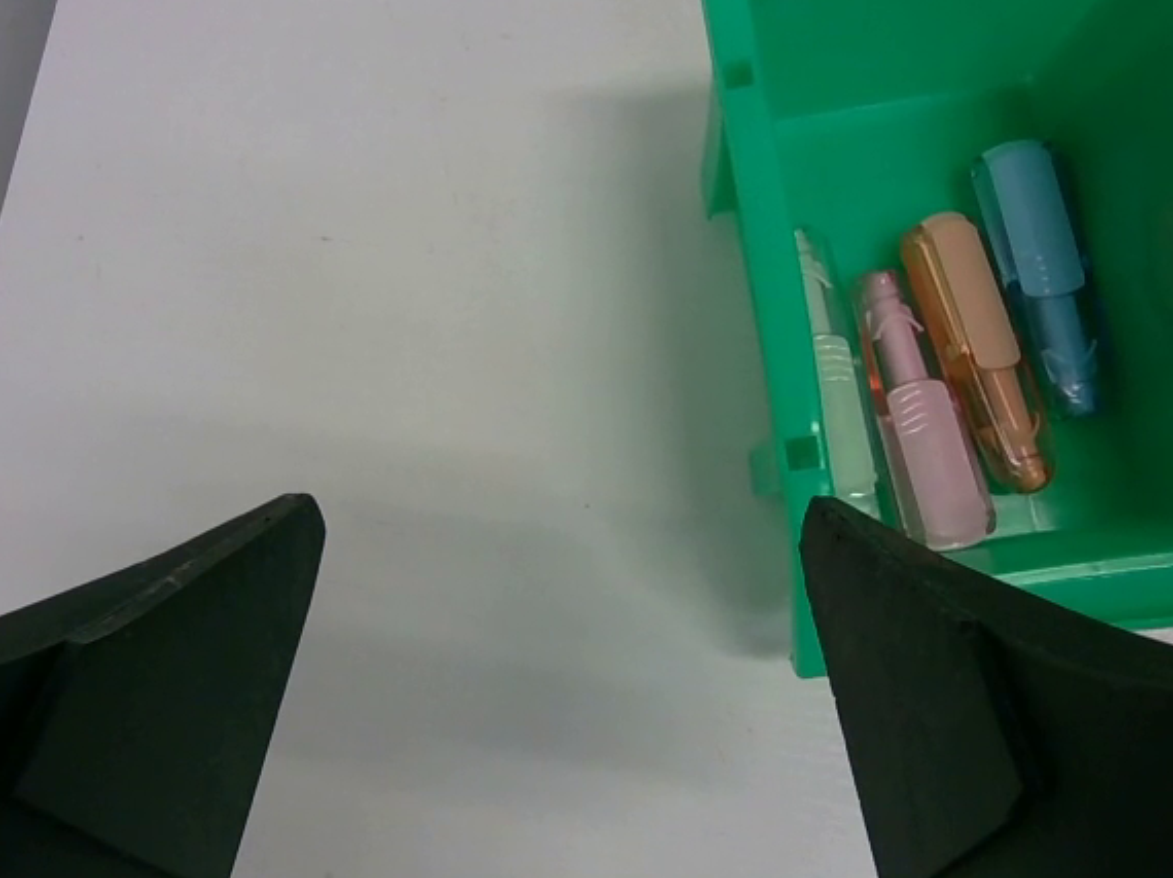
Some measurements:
Query: What's the real length of the yellow pen at (x=955, y=288), longest dimension?
A. 84 mm
B. 120 mm
Result: A
Query: How wide is the yellow pen at (x=955, y=288), for grasping purposes?
A. 21 mm
B. 42 mm
Result: A
Query: What's the depth to the yellow pen at (x=955, y=288)?
A. 469 mm
B. 232 mm
Result: B
